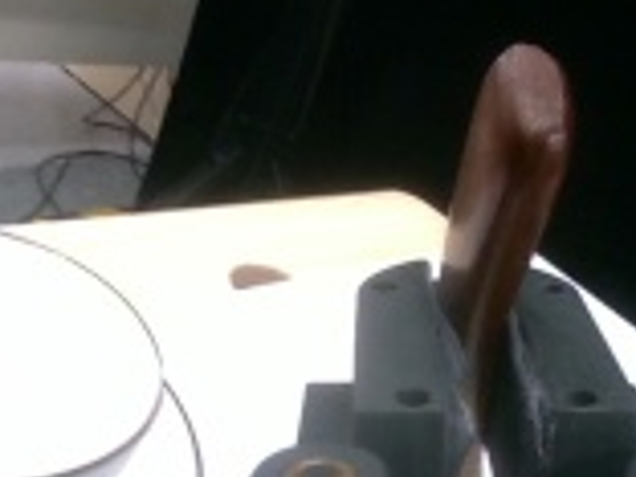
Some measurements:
<question>Of the two, the surface at (230, 442) and the handle at (507, 193), which is closest to the camera? Answer in a sentence.</question>
<answer>I'd say the handle at (507, 193).</answer>
<question>Kindly provide the distance between the handle at (507, 193) and the surface at (230, 442). Tell me briefly.</question>
<answer>Roughly 30 centimetres in a straight line.</answer>
<question>The surface at (417, 103) closer than 300 centimetres to the lens?</question>
<answer>Yes.</answer>
